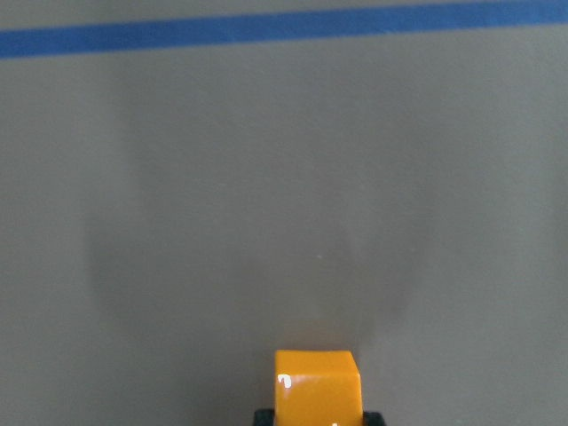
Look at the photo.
Depth to point x=248, y=50, please. Answer in centimetres.

approximately 15.7 centimetres

Between point x=307, y=18 and point x=111, y=168, what's the distance in centimetres?

approximately 9.5 centimetres

depth of point x=111, y=168
Answer in centimetres.

approximately 15.9 centimetres

dist point x=496, y=379 to point x=248, y=50 in centimetres?

approximately 17.3 centimetres

Find the distance between point x=422, y=406 and the camera. Answer in centimetres.

approximately 17.7 centimetres

point x=222, y=161 further than 8 centimetres from cam
Write 1 for yes and 0 for no.

1

How far away does point x=496, y=379 sit from the point where this was shot in centimetres?

approximately 17.8 centimetres

How far is point x=121, y=185 from me, looking through this camera in centimetres?

approximately 16.0 centimetres

